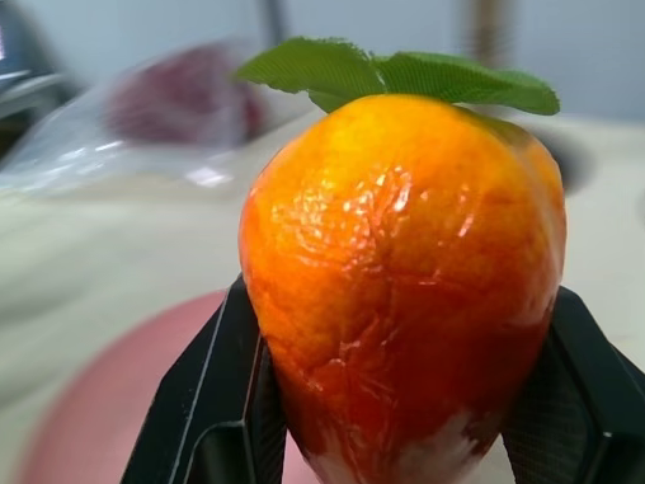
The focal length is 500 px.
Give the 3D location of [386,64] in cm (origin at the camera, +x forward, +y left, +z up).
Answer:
(6.6, -0.8, 2.3)

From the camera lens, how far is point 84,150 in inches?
21.49

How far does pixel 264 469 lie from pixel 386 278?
0.03m

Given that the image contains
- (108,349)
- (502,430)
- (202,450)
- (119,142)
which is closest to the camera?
(202,450)

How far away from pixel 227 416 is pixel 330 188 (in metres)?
0.03

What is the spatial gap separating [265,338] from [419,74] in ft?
0.13

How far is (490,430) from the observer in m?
0.07

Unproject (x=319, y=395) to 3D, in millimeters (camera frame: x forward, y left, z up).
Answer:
(62, 0, -19)

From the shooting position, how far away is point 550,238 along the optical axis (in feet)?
0.20

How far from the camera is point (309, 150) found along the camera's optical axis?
0.209 feet

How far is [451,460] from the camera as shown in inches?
2.66

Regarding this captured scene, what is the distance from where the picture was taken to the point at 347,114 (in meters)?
0.06

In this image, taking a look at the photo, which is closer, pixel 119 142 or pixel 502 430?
pixel 502 430

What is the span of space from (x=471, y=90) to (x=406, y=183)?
0.02 m

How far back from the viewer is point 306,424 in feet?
0.22

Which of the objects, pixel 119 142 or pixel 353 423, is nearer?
pixel 353 423

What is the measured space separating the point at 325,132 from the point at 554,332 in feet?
0.13

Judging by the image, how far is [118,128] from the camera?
1.736 ft

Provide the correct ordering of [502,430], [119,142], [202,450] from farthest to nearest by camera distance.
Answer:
[119,142]
[502,430]
[202,450]

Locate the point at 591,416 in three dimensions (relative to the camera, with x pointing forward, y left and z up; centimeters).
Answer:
(5.8, -3.1, -2.0)

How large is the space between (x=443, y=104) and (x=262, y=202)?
0.03m

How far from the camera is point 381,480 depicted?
0.217ft
